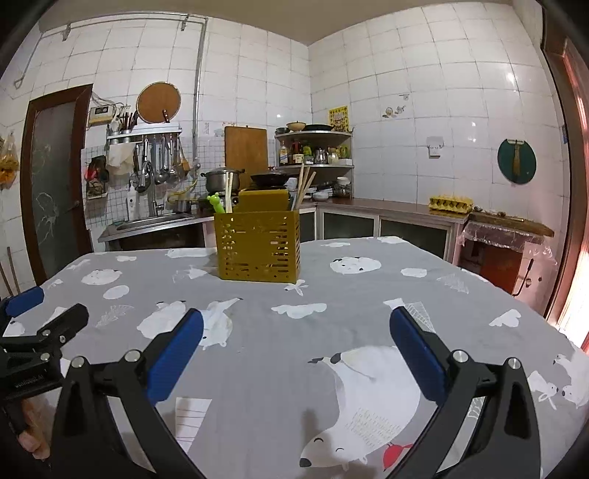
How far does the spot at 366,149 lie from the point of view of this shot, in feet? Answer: ~6 feet
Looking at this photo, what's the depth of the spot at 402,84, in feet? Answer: ~5 feet
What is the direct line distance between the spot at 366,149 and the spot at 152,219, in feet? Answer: ~6 feet
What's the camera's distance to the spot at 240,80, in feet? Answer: ~6 feet
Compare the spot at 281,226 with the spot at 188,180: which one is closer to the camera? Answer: the spot at 281,226
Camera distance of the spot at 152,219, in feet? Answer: ~4 feet
